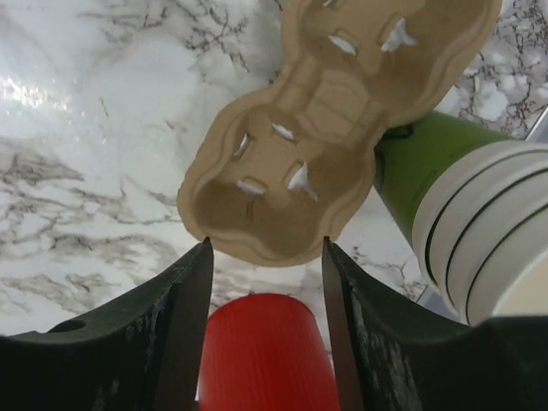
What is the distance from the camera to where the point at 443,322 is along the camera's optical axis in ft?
0.246

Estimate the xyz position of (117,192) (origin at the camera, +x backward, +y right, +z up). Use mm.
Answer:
(-255, -101, 9)

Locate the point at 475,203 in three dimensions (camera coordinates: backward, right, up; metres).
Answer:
(-0.156, 0.082, 0.001)

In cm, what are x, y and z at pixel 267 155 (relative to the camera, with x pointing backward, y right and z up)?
(-25.9, -0.4, 3.3)

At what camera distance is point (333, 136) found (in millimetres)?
214

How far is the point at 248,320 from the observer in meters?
0.301

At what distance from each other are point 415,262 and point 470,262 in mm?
191

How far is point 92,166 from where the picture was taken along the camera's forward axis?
243mm

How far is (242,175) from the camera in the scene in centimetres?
26.3

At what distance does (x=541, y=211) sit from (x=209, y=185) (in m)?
0.169

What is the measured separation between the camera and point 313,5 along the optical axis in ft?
0.634

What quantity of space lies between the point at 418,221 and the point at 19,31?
0.735 feet

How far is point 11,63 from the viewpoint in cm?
20.7

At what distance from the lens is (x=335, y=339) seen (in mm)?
114

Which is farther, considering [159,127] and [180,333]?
[159,127]

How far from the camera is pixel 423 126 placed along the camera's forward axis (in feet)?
0.722

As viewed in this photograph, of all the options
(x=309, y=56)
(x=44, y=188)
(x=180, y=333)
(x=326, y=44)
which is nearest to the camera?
(x=180, y=333)

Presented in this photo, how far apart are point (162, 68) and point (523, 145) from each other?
18.8 centimetres

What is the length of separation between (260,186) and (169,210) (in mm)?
65

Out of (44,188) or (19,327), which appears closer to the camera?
(44,188)

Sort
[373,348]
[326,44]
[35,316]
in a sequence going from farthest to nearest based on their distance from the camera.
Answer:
[35,316] → [326,44] → [373,348]

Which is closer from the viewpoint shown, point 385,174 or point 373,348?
point 373,348

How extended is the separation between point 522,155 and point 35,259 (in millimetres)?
294
